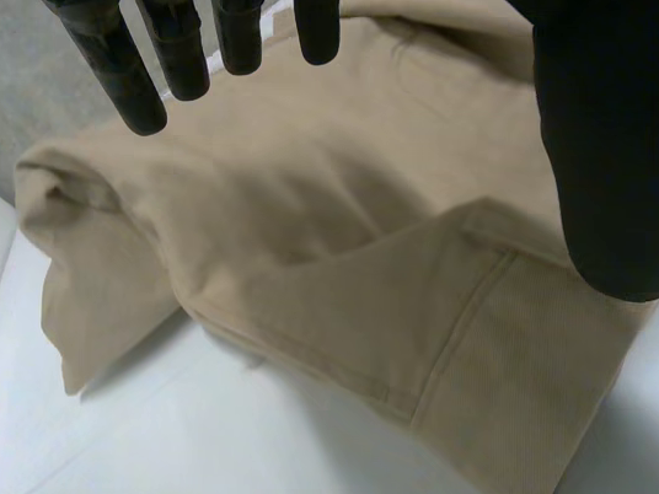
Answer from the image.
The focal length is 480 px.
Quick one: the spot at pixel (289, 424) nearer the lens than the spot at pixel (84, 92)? yep
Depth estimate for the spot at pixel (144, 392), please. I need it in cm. 27 cm
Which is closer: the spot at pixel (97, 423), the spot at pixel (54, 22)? the spot at pixel (97, 423)
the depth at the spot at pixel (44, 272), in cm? 48 cm
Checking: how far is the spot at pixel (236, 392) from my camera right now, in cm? 23 cm
